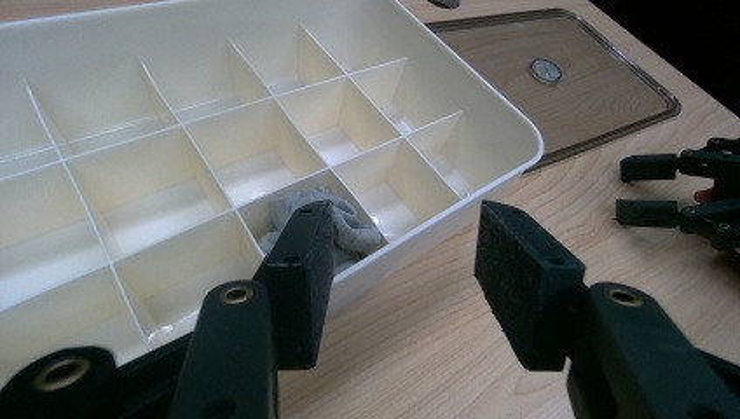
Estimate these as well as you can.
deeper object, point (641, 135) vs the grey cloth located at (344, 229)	point (641, 135)
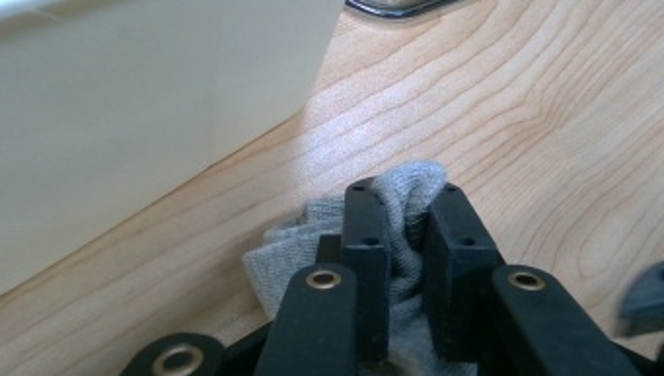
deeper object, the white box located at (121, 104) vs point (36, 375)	point (36, 375)
